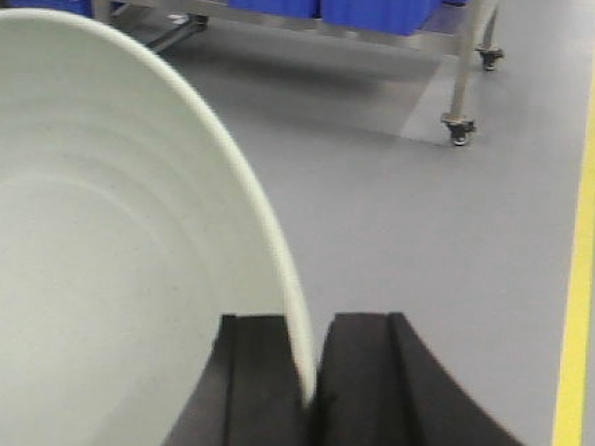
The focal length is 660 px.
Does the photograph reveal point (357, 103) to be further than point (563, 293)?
Yes

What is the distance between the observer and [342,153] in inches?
87.62

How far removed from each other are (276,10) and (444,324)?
49.27 inches

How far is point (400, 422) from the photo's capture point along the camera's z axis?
8.6cm

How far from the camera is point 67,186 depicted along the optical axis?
0.591 feet

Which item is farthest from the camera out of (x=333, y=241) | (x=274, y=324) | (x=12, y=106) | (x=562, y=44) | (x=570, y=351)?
(x=562, y=44)

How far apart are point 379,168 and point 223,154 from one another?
2028 mm

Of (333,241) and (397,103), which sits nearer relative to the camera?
(333,241)

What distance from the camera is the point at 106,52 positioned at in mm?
150

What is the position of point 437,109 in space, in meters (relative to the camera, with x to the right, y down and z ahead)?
(0.529, -0.431, 2.465)

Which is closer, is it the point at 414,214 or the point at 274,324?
the point at 274,324

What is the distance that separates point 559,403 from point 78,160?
1.394m

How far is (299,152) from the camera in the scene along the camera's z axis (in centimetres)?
224.8

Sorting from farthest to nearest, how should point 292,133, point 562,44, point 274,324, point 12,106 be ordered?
point 562,44 > point 292,133 > point 12,106 > point 274,324

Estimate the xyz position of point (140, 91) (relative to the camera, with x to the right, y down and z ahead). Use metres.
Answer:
(-0.036, -0.030, 0.151)

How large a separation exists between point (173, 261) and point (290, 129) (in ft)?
7.357

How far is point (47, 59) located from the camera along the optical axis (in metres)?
0.161

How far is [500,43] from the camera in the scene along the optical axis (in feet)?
9.784

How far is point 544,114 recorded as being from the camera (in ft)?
7.879

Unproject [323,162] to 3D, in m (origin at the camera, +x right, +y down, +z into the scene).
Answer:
(0.086, -0.201, 2.183)

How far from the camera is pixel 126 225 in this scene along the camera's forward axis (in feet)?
0.574

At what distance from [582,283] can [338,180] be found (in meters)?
0.778

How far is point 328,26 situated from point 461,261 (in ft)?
3.109
